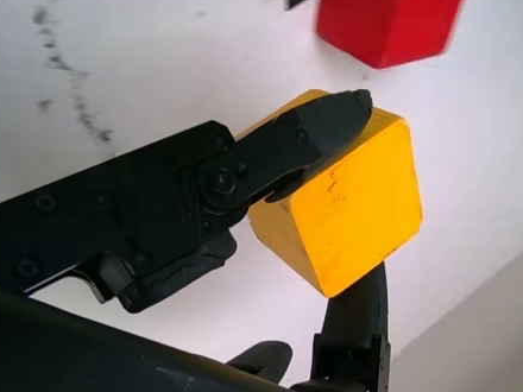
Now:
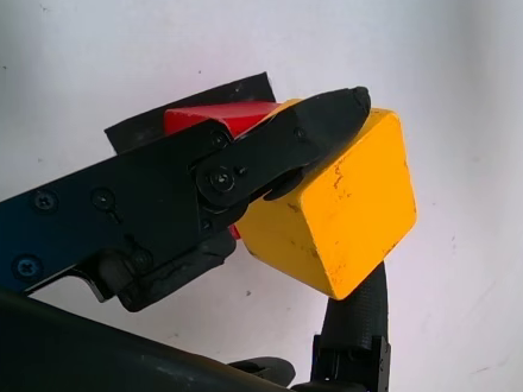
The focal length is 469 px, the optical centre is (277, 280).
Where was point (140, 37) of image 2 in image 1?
out of view
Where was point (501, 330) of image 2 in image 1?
[520, 185]
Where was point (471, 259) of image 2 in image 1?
[522, 113]
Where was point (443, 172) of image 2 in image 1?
out of view
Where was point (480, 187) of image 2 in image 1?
out of view
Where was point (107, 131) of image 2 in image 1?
out of view
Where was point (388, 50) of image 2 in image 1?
out of view
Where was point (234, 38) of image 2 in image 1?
out of view
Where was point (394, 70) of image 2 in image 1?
out of view
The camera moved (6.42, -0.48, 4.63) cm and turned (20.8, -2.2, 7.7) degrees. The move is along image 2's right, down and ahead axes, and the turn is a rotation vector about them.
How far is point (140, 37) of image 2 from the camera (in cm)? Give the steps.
Same point in image 1: out of view, so can't triangulate
Depth by eye ≈ 18.2 cm
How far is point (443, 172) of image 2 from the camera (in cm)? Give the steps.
Same point in image 1: out of view, so can't triangulate
Depth by eye ≈ 34.9 cm
